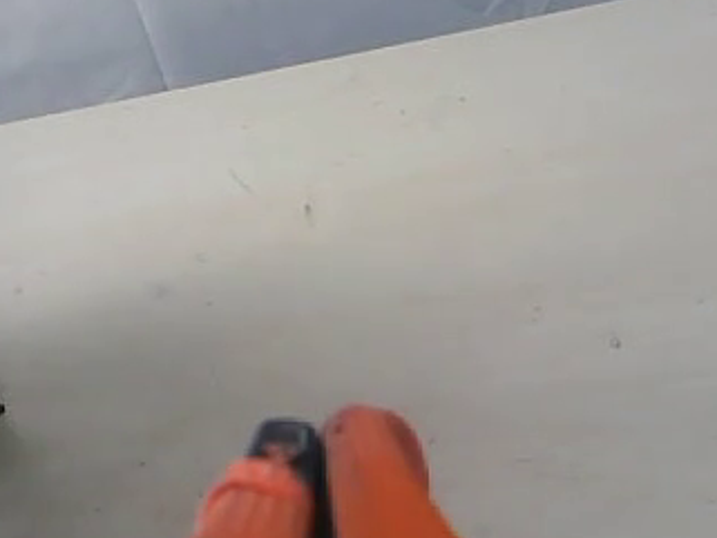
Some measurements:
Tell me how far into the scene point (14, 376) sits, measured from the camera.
0.454 metres
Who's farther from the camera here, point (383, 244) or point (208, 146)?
Point (208, 146)
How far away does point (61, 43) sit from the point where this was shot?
0.714 metres
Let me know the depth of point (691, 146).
0.468 metres
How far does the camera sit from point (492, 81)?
0.558 metres
